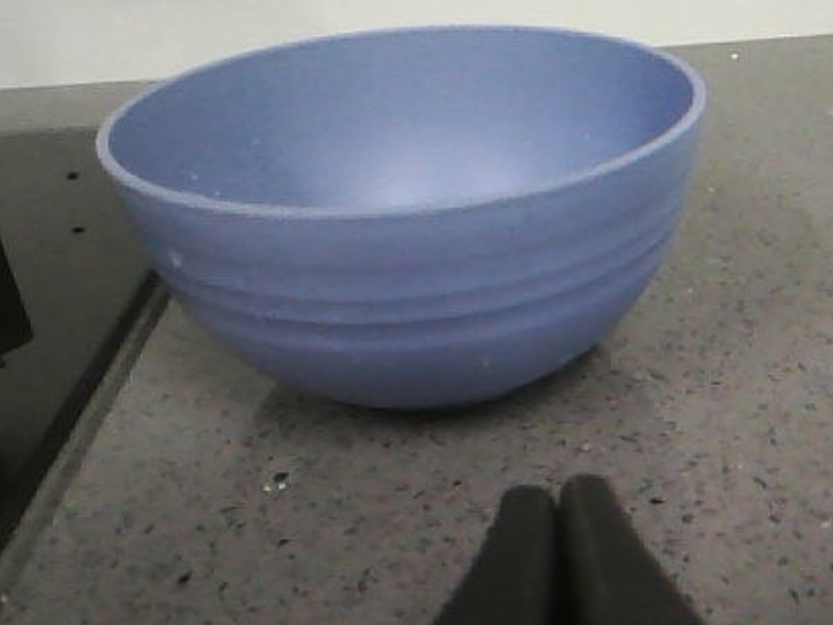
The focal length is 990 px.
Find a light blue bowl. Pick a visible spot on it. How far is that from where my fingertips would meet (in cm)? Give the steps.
Where the fingertips would meet: at (569, 554), depth ≈ 11.7 cm
Light blue bowl: at (408, 218), depth ≈ 19.2 cm
Ahead = object depth − fingertip depth = 19.2 − 11.7 = 7.5 cm
Right of the fingertips ≈ -3.1 cm
Down from the fingertips ≈ -4.4 cm
Total distance = √(ahead² + right² + down²) = √(7.5² + (-3.1)² + (-4.4)²) = 9.2 cm
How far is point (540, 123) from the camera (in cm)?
32.4
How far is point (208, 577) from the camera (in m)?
0.211
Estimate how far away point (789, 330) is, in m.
0.288
